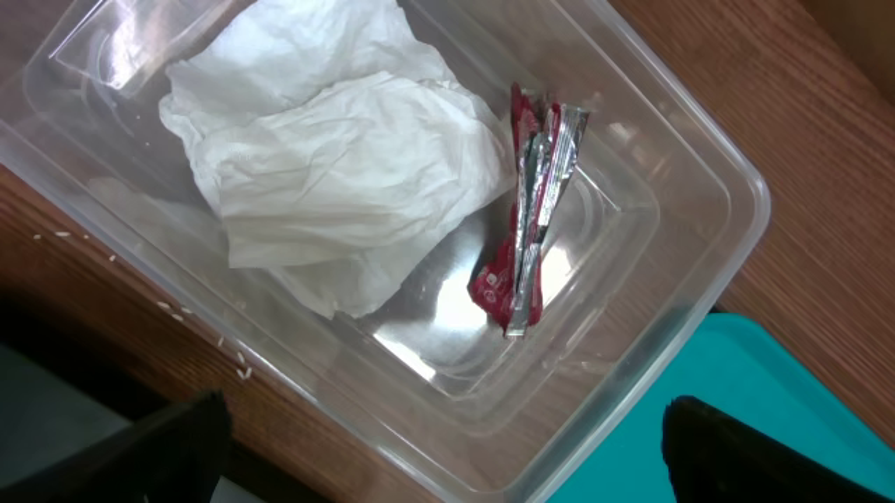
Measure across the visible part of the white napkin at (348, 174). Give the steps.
Physical span ≈ 15.5 cm
Edges: (224, 32), (422, 258)
Span in pixels = √((422 - 224)² + (258 - 32)²) = 300 px
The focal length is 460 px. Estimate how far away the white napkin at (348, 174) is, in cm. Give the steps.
Distance from the camera = focal length · physical span / span in pixels = 460 · 15.5 / 300 = 23.8 cm
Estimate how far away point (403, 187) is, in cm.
22.8
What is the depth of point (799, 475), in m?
0.062
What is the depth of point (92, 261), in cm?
24.3
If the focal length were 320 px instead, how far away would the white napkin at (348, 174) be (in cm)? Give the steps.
Distance from the camera = focal length · physical span / span in pixels = 320 · 15.5 / 300 = 16.5 cm
